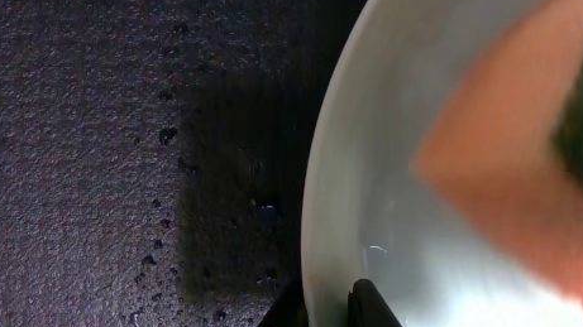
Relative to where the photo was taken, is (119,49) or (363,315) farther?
(119,49)

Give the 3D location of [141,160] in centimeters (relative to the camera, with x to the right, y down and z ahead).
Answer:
(-3.4, -0.1, 9.9)

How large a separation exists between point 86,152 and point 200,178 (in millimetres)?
27

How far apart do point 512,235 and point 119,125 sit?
0.313 feet

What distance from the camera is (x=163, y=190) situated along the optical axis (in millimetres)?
99

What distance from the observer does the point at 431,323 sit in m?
0.099

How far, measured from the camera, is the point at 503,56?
0.284 feet

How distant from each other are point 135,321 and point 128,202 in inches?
1.19

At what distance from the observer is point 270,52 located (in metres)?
0.092

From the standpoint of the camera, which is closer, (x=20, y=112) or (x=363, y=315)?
(x=363, y=315)

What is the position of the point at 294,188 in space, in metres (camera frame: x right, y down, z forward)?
(0.001, 0.006, 0.097)

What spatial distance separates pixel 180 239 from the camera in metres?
0.101

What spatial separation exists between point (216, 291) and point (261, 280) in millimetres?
11

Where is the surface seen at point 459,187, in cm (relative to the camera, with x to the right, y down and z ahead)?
(3.9, 0.6, 9.2)

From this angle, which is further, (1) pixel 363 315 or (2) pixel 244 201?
(2) pixel 244 201

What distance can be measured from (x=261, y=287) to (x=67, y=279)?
47 millimetres

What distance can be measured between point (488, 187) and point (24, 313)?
11.6 cm

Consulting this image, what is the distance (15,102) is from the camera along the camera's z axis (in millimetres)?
98

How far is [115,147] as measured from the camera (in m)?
0.098

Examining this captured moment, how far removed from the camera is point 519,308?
0.319ft

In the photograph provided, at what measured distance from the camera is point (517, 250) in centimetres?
9.4
